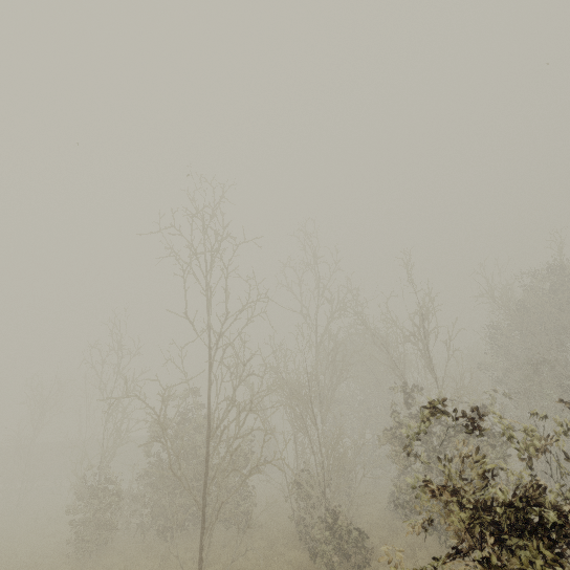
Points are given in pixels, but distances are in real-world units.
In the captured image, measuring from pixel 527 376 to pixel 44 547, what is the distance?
25.9 meters

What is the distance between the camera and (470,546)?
12.4ft

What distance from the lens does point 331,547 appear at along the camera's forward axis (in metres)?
11.2

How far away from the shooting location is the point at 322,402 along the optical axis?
17882 mm

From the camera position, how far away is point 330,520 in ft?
38.8

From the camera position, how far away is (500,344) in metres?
20.3

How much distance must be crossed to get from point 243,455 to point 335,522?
21.2 feet

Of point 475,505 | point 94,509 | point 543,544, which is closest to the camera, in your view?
point 543,544

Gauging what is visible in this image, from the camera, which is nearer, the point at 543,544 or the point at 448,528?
the point at 543,544

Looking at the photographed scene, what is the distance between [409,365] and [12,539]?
83.5 feet

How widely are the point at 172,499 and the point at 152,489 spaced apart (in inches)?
72.3

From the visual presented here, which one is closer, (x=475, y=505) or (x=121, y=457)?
(x=475, y=505)

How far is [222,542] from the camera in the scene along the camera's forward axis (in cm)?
1593

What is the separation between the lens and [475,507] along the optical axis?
12.4ft

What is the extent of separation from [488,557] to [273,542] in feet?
49.0

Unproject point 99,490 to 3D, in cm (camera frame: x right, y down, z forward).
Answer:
(-812, 916, 1517)

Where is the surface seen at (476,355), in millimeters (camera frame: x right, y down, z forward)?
(16105, 6092, 27256)

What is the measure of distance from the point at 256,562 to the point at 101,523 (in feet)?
24.8

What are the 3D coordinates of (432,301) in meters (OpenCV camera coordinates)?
(6.55, 0.81, 14.48)

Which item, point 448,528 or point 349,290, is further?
point 349,290

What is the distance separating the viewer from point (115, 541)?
16889mm

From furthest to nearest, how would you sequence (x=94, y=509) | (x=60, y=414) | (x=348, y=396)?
(x=60, y=414) → (x=348, y=396) → (x=94, y=509)

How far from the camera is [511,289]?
22.2 m
